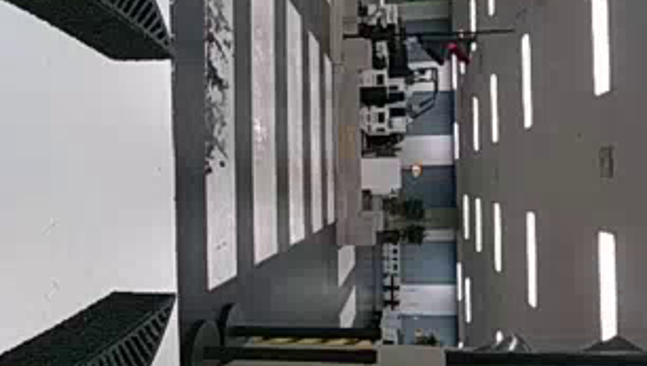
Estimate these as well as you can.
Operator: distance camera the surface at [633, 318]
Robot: About 3.33 m.
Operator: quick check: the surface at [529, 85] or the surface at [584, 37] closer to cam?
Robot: It's the surface at [584, 37].
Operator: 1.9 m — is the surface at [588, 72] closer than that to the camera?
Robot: no
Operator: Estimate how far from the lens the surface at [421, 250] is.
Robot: Somewhere near 14.34 m.
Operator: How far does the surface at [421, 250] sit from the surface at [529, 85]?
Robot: Best guess: 9.02 m.
